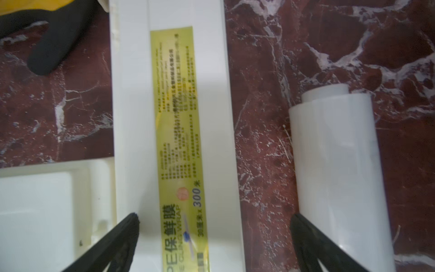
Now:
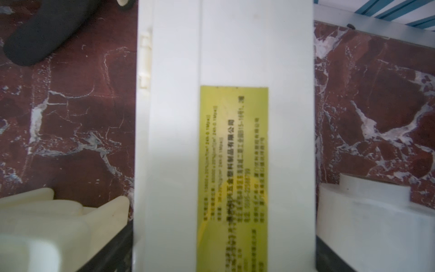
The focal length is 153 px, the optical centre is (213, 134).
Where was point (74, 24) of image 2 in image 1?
[76, 32]
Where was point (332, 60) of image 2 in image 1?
[282, 14]
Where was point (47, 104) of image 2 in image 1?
[65, 101]
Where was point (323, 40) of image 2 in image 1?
[272, 0]
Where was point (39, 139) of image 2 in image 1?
[65, 128]
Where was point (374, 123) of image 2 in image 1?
[327, 55]
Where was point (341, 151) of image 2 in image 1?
[304, 84]
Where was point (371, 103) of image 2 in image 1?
[321, 40]
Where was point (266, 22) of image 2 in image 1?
out of view
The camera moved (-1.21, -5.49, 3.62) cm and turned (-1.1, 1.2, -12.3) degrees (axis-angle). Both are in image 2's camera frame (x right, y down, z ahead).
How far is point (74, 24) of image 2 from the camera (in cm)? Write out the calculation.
Match in image 1: (76, 32)
Lens distortion: small, but non-square pixels can throw off triangulation
Estimated depth ≈ 13.9 cm
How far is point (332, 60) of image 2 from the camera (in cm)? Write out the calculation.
Match in image 1: (282, 14)
Lens distortion: small, but non-square pixels can throw off triangulation
Estimated depth ≈ 16.6 cm
